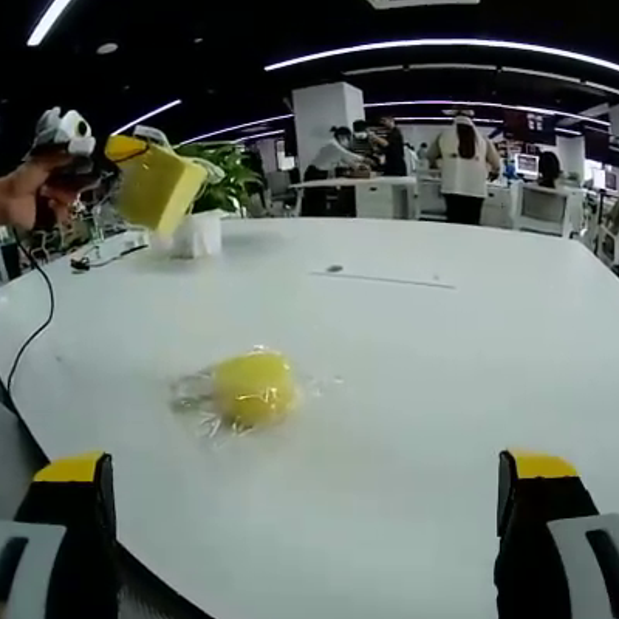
### If something moved straight from the lens to each object at the same pace, which trip, to the yellow silicone block located at x=253, y=383 or the potted plant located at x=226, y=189, would be quicker?
a. the yellow silicone block
b. the potted plant
a. the yellow silicone block

### If something moved straight from the lens to each object at the same pace, which trip, to the yellow silicone block located at x=253, y=383 or the potted plant, would be quicker?
a. the potted plant
b. the yellow silicone block
b. the yellow silicone block

